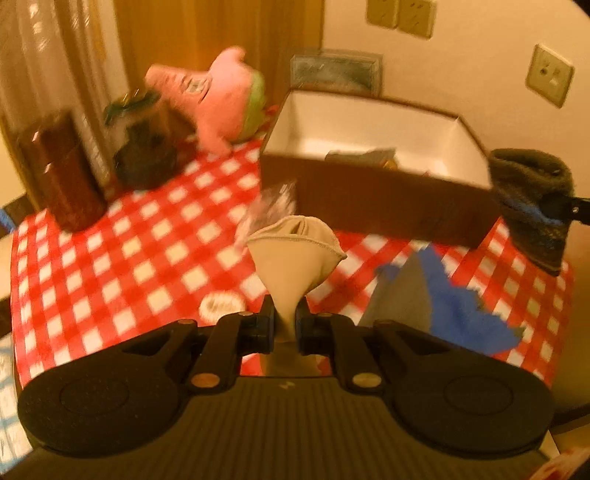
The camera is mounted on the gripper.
[request] camera to the spot at (306, 109) distance pls
A rough figure will do.
[reply] 0.49 m
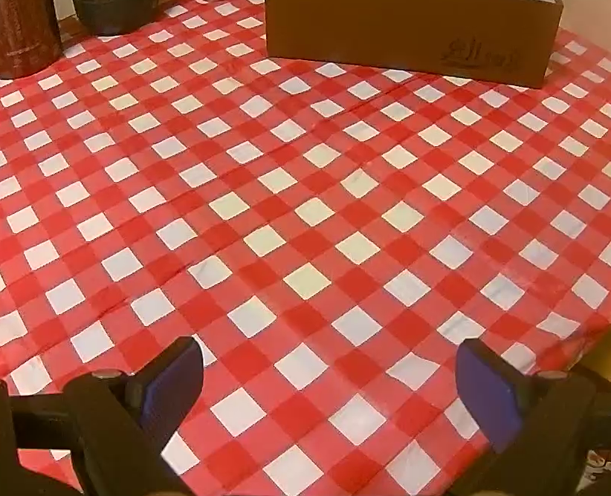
[request] camera to the spot at (50, 160) distance pls
A rough figure will do.
[reply] 0.52 m
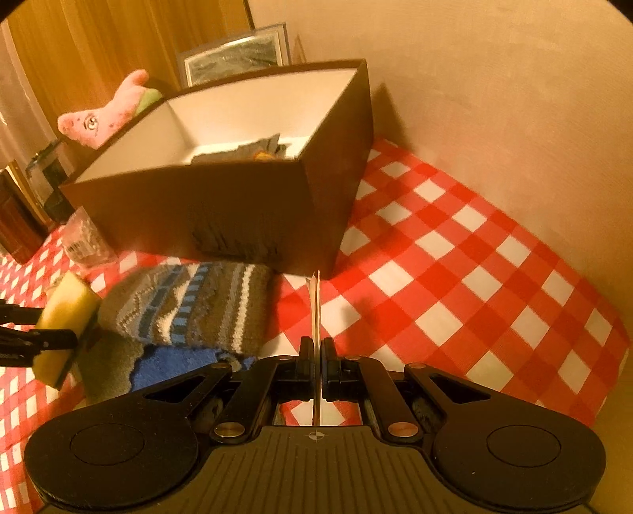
[request] camera to the spot at (426, 328) distance pls
A rough figure will do.
[reply] 0.20 m
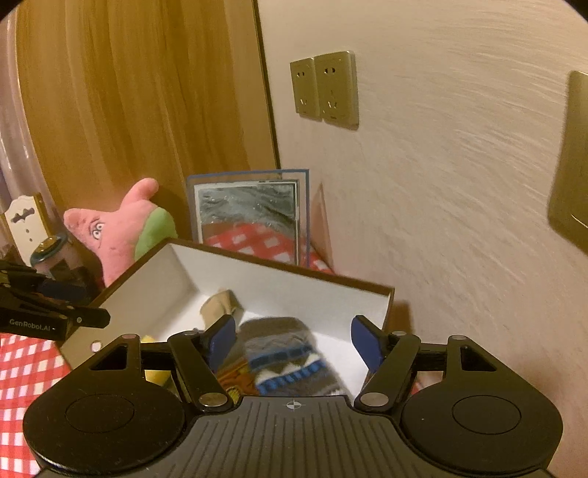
[request] camera to the spot at (504, 110) distance pls
A rough figure will do.
[reply] 0.11 m
